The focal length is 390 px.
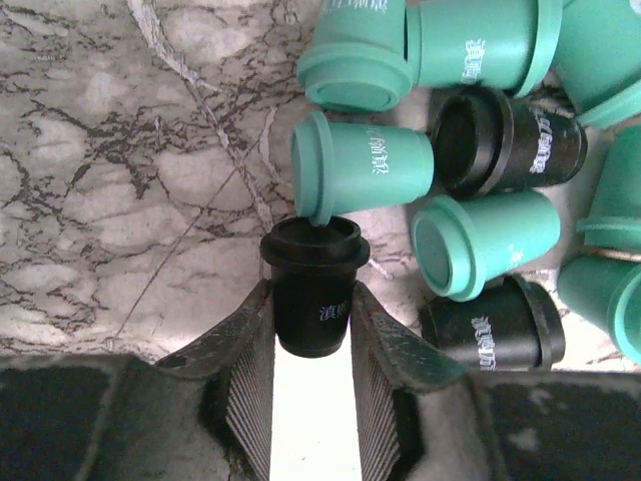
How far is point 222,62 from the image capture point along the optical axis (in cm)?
13.8

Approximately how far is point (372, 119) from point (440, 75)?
0.097 feet

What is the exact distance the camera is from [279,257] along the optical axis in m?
0.121

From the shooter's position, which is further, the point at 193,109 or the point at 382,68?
the point at 193,109

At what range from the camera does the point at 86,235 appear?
146 millimetres

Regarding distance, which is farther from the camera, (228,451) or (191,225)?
(191,225)

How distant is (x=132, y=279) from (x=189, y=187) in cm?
4.2

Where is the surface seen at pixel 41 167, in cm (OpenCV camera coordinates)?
(-10.1, -2.7, 14.1)

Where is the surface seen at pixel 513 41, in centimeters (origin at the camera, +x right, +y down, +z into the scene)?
(5.6, -5.9, 11.3)

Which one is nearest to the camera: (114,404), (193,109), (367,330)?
(114,404)

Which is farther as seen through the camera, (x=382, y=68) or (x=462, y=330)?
(x=462, y=330)

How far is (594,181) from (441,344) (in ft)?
0.295

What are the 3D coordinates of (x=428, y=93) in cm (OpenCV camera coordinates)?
(4.0, -5.4, 14.3)

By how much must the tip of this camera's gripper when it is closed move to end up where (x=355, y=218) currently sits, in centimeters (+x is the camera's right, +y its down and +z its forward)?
(2.0, -2.7, 0.0)

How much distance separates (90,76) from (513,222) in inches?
6.02

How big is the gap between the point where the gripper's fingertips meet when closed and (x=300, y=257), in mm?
34

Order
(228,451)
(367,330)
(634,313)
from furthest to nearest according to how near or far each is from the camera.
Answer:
1. (634,313)
2. (367,330)
3. (228,451)

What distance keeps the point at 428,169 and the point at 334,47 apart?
0.152 ft

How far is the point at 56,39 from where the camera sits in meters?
0.134

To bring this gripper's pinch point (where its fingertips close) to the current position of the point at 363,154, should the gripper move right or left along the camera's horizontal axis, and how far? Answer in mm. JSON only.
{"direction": "right", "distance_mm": 19}

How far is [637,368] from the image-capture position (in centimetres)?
16.7

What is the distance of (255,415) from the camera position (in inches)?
3.47

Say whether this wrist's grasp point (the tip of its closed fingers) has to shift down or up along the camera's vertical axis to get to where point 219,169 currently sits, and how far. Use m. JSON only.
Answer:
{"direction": "up", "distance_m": 0.044}

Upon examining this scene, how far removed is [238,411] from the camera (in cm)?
7.0

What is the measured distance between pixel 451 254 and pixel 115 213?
12.0 cm

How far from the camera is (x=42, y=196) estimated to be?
5.62 inches

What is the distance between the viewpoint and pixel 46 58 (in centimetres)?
13.5
